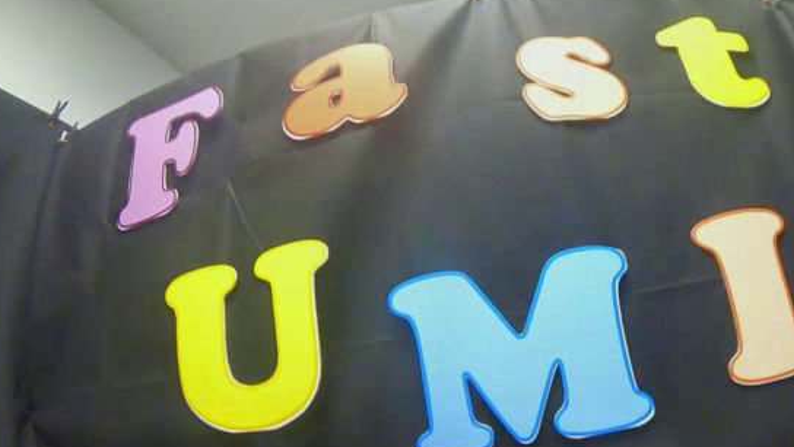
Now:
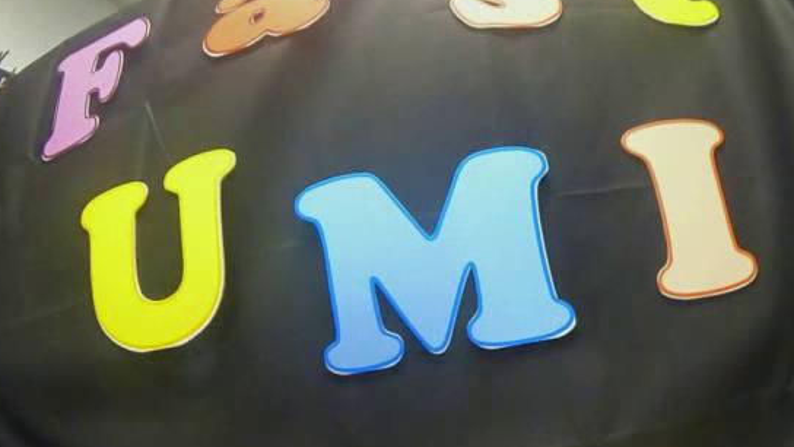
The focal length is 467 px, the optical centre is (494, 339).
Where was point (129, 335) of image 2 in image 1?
[220, 416]
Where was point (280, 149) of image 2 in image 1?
[370, 243]
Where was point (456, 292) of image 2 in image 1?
[544, 387]
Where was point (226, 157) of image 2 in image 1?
[318, 249]
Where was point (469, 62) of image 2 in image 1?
[545, 155]
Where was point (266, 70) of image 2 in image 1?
[350, 158]
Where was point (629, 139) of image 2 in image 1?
[699, 232]
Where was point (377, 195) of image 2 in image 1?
[467, 293]
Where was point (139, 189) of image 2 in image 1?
[227, 272]
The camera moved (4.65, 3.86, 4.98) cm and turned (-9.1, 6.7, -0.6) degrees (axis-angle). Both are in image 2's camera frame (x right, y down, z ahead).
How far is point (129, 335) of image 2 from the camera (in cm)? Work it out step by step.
Match in image 1: (220, 416)
Lens distortion: too large to triangulate
Estimated depth ≈ 57.7 cm
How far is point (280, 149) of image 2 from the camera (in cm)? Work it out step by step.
Match in image 1: (370, 243)
Lens distortion: too large to triangulate
Estimated depth ≈ 57.9 cm
